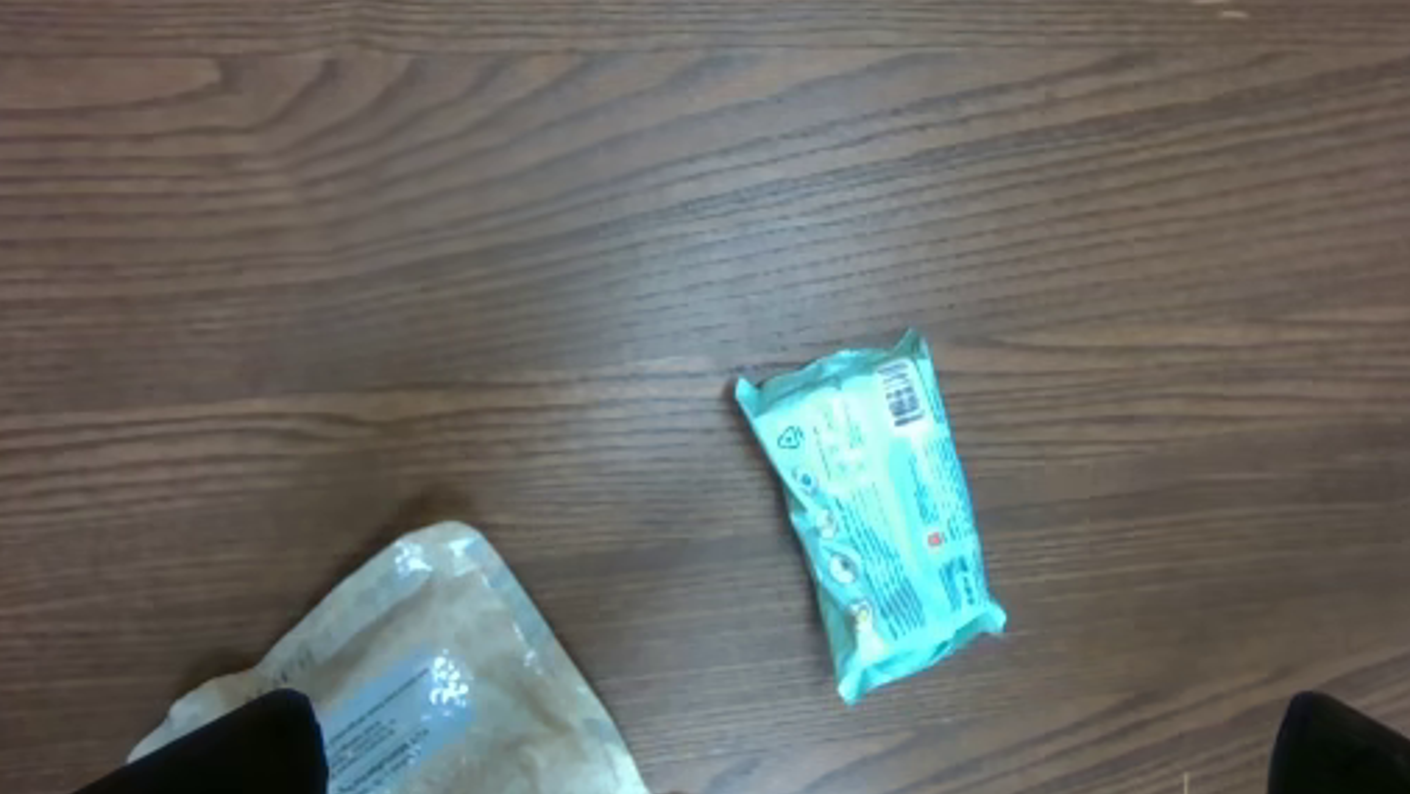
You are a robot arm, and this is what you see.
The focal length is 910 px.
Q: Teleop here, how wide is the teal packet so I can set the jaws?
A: 7.2 cm
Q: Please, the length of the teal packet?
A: 12.9 cm
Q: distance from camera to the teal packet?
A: 35.0 cm
